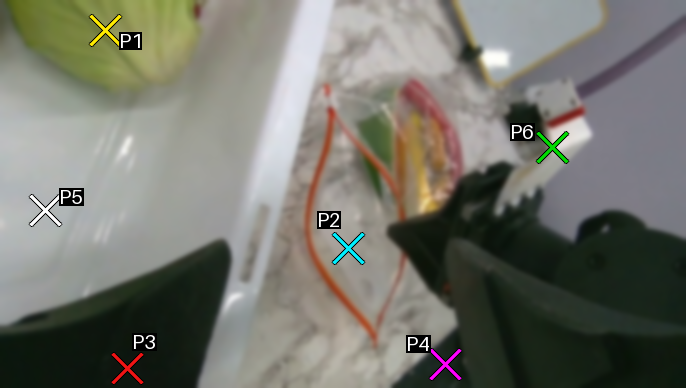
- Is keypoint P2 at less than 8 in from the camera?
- No
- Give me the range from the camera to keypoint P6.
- 7.9 in
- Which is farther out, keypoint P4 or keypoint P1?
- Keypoint P4
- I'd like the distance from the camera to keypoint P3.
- 3.2 in
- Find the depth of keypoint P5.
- 9.7 in
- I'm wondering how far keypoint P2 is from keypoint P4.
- 9.3 in
